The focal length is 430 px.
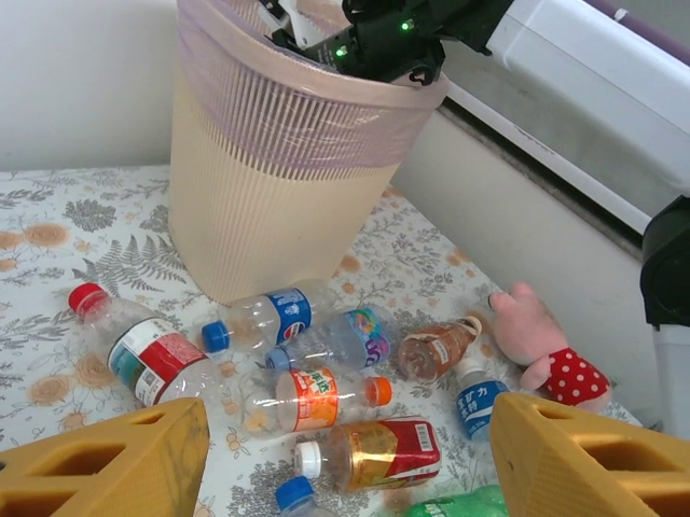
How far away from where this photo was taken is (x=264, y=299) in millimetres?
463

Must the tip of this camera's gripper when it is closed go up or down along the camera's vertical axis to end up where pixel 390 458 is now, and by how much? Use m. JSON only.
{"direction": "down", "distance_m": 0.143}

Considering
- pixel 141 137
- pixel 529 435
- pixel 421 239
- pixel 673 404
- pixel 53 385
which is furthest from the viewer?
pixel 421 239

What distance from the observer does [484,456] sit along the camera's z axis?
480 millimetres

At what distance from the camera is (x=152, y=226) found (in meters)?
0.557

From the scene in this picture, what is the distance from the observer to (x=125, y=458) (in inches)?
2.61

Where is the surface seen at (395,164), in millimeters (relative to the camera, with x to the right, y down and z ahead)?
(58, -100, 450)

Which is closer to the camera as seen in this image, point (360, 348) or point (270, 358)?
point (270, 358)

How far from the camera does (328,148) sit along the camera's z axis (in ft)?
1.229

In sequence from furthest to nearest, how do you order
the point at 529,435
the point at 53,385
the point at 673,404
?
the point at 53,385 > the point at 673,404 > the point at 529,435

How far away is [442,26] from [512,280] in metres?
0.665

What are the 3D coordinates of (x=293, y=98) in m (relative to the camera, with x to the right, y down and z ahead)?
(-0.036, -0.125, 0.331)

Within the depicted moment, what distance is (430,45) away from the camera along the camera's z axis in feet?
1.119

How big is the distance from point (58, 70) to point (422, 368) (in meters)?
0.588

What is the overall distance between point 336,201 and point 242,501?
290 millimetres

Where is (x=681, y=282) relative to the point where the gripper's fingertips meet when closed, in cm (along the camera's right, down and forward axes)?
(22.1, -1.9, 18.1)

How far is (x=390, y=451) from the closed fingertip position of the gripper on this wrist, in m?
0.320

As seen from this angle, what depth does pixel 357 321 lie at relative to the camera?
19.30 inches

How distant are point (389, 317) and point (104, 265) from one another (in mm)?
343

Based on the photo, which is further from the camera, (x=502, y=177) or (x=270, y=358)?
(x=502, y=177)

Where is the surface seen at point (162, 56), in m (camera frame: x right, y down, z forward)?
(-0.253, -0.287, 0.597)

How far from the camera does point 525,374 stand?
1.872 ft

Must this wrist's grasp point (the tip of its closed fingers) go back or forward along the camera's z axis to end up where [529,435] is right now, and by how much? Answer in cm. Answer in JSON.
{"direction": "back", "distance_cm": 1.8}

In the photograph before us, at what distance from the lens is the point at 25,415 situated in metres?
0.347

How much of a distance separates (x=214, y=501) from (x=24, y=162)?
20.82 inches

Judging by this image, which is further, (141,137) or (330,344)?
(141,137)

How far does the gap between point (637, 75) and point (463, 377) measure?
14.04 inches
